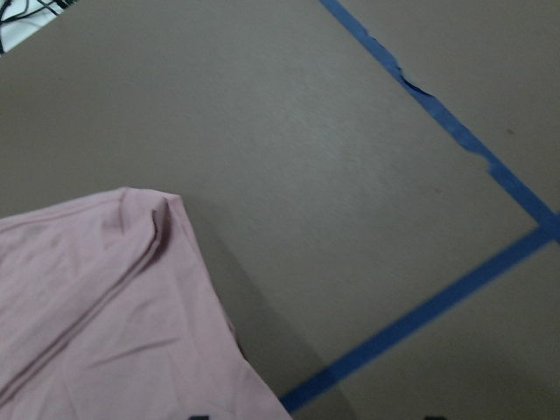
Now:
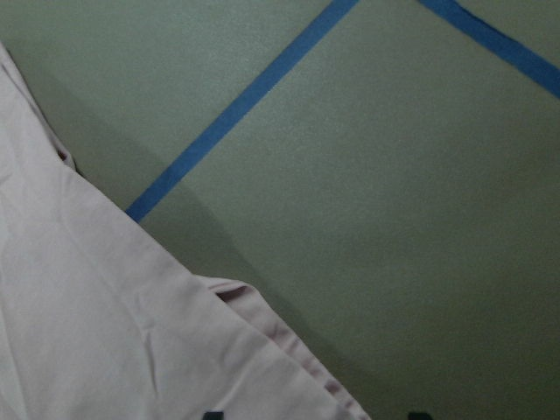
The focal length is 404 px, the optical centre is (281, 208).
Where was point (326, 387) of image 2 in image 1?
out of view
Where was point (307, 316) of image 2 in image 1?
out of view
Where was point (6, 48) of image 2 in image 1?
[183, 204]
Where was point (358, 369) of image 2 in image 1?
out of view
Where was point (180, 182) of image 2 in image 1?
[337, 386]
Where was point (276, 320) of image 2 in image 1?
out of view
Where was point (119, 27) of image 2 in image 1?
[291, 215]
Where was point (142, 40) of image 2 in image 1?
[312, 234]
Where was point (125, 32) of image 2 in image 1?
[297, 222]
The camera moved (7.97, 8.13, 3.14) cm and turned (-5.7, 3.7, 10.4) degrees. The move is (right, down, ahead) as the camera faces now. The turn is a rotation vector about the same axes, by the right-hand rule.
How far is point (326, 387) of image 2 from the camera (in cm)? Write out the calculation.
Match in image 1: out of view, so can't triangulate
Depth by eye ~ 16.2 cm
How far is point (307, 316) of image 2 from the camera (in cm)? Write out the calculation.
Match in image 1: out of view, so can't triangulate
Depth by eye ~ 16.9 cm
